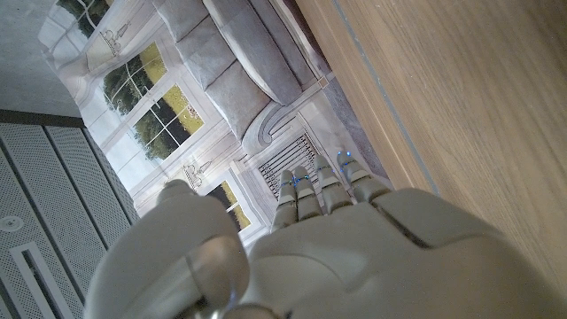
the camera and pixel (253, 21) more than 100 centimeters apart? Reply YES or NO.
NO
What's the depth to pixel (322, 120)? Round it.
62 centimeters
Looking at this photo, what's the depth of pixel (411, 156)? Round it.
36 centimeters
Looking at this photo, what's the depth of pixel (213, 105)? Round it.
67 centimeters
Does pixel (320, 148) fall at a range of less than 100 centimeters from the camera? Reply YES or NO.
YES
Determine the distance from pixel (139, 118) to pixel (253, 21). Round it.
50 centimeters
